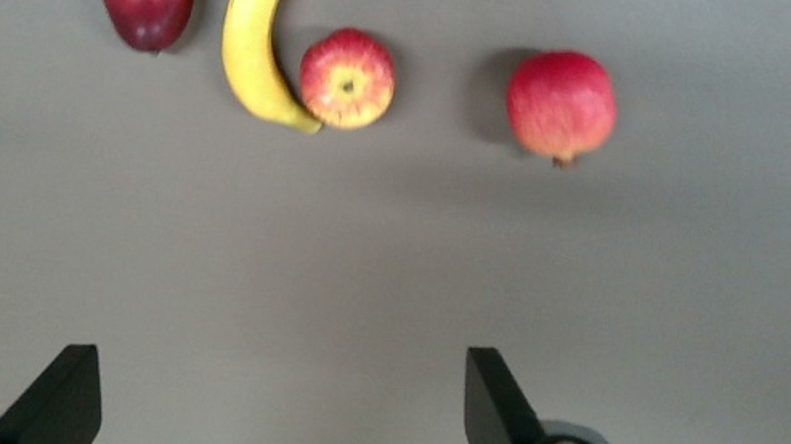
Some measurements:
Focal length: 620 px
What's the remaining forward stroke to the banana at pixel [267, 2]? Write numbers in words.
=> Two hundred ninety-nine millimetres.
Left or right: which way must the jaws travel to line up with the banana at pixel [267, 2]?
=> Left.
